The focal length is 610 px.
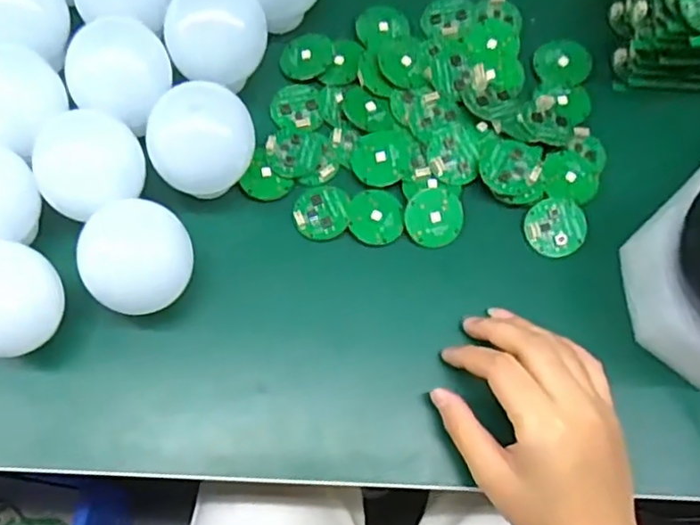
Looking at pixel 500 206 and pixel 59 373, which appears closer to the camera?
pixel 59 373

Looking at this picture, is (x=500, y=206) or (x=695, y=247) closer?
(x=695, y=247)

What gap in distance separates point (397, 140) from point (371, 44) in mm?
73

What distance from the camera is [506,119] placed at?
0.403 m

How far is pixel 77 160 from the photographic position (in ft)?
1.094

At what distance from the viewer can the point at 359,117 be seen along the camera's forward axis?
40.3 centimetres

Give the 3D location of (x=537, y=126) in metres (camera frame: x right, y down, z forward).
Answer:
(0.109, -0.080, 0.405)

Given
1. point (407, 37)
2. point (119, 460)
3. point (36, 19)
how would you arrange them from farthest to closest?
point (407, 37), point (36, 19), point (119, 460)

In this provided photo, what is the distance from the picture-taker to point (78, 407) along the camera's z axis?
1.069ft

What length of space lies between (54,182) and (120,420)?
0.457ft

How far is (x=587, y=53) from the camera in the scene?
0.438 metres

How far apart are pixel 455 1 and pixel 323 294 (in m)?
0.223

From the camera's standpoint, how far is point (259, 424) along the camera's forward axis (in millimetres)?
335

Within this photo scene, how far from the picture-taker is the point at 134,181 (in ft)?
1.143

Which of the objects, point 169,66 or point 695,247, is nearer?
point 695,247

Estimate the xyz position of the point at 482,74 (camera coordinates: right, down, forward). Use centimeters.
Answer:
(7.8, -11.5, 41.6)

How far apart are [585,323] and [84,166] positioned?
30.6 cm

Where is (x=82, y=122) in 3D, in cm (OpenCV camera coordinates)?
(-15.1, -7.8, 33.4)

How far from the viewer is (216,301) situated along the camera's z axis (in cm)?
35.7

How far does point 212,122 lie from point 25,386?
0.605 ft

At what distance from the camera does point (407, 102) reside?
1.327 ft

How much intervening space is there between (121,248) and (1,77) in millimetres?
140

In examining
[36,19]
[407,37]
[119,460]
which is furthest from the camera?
[407,37]
